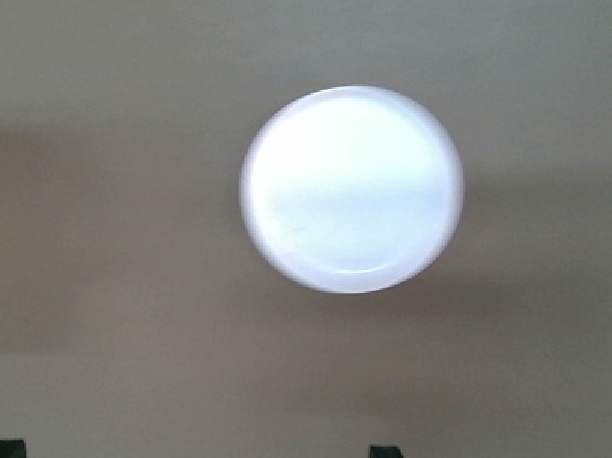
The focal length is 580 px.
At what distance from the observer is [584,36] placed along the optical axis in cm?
48.0

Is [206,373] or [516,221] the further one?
[206,373]

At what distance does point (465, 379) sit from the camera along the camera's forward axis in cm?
56.1

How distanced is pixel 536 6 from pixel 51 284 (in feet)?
1.755

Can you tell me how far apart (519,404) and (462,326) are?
9.1cm

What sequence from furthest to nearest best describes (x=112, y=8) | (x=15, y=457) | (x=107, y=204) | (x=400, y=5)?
(x=107, y=204)
(x=112, y=8)
(x=400, y=5)
(x=15, y=457)

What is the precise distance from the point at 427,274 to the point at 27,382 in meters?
0.476

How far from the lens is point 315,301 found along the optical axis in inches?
22.39

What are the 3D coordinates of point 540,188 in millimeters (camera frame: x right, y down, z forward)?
(195, -34, 511)

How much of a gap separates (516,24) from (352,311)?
282 mm

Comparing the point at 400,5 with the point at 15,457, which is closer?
the point at 15,457

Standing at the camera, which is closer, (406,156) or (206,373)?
(406,156)

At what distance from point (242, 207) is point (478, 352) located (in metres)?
0.257

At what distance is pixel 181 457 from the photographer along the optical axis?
0.641m

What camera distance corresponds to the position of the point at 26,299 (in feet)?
2.063

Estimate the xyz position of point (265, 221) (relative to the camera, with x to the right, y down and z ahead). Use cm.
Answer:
(-3.9, -0.7, 54.8)

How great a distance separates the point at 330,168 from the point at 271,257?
0.104m

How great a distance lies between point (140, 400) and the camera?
2.073ft

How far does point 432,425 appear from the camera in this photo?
1.893 ft

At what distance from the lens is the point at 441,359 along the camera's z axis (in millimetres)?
561

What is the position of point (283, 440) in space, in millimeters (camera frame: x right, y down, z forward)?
(-25, 225, 611)

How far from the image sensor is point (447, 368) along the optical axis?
1.841 feet

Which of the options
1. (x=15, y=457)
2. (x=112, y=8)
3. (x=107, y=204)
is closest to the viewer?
(x=15, y=457)
